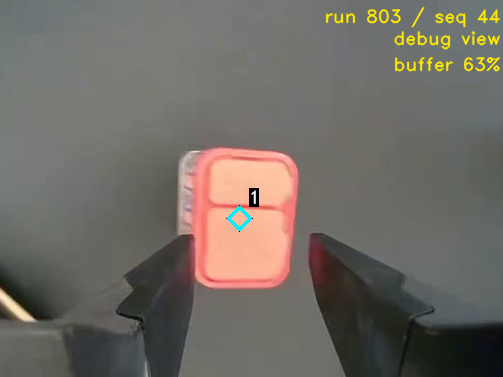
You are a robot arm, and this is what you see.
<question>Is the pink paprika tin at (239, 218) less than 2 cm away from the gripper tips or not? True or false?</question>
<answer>false</answer>
